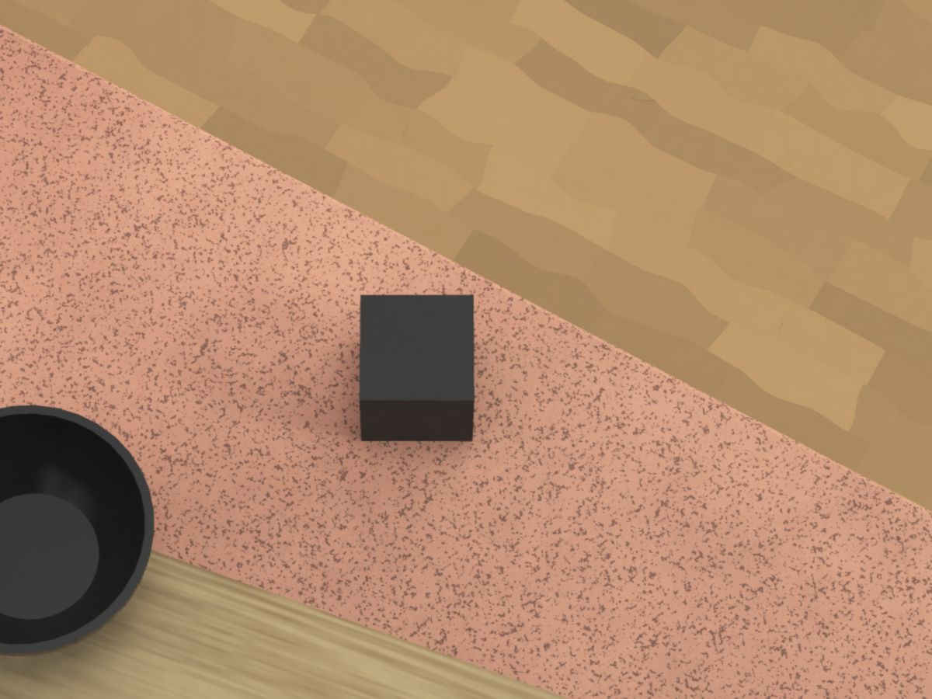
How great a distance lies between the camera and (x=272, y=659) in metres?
1.06

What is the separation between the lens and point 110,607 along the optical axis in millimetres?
1027

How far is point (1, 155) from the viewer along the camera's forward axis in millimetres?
1124

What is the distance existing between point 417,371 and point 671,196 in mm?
1036

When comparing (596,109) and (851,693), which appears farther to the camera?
(596,109)

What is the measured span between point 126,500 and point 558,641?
149 mm

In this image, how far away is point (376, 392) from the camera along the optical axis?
1.05 meters

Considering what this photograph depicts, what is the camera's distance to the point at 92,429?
41.35 inches

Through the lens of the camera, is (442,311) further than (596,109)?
No

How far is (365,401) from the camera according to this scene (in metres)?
1.05

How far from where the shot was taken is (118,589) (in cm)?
104.8

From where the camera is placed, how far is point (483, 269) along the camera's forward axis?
205.3 centimetres

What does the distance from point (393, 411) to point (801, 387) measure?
39.14 inches

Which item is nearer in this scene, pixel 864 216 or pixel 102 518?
pixel 102 518

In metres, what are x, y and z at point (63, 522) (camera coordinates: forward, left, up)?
(1.068, 0.133, -0.057)

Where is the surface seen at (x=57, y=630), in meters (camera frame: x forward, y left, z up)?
(1.048, 0.133, -0.091)

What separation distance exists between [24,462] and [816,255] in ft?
3.49
